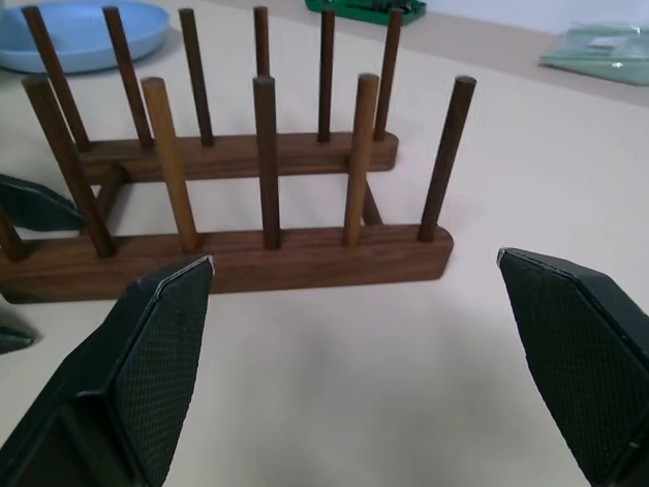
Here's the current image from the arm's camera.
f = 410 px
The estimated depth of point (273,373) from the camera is 0.160 meters.
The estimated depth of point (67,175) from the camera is 0.154 meters.
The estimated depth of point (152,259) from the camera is 0.183 meters.
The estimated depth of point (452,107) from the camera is 0.164 meters.
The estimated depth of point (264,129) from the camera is 0.155 meters.
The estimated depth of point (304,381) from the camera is 0.158 meters.
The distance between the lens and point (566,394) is 0.076 meters.
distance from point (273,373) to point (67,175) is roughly 0.111 meters
